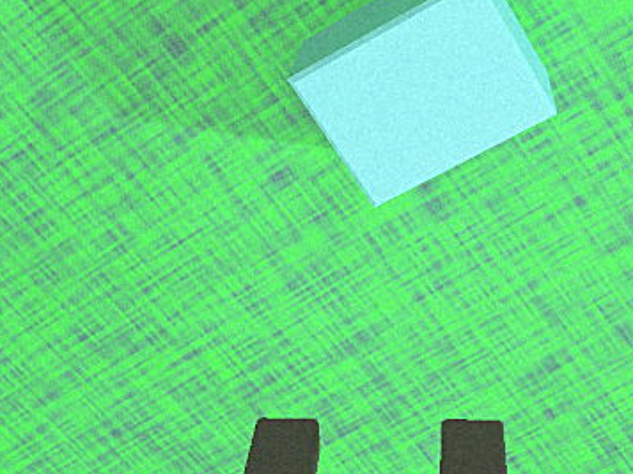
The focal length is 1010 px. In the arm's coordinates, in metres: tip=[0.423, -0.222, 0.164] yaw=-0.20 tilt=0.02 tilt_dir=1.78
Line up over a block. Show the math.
Block: pixel (422, 79)
Where the gripper would land: (410, 124)
Offset right in the image ≈ 0.003 m
Offset up in the image ≈ 0.012 m
Image right, in the arm's axes = (cos(yaw), sin(yaw)) = (cos(-0.20), sin(-0.20)) = (0.980, -0.199)
Image up, in the arm's axes = (-sin(yaw), cos(yaw)) = (0.199, 0.980)
Move = offset right × image right + offset up × image up = 0.003 × (0.980, -0.199) + 0.012 × (0.199, 0.980) = (0.005, 0.011) m
Target = tip + move = (0.423, -0.222) + (0.005, 0.011) = (0.428, -0.211) m
Distance to move = √(0.005² + 0.011²) = 0.012 m
Lined up to begin with (within 0.02 m)? 0.012 < 0.02, so yes
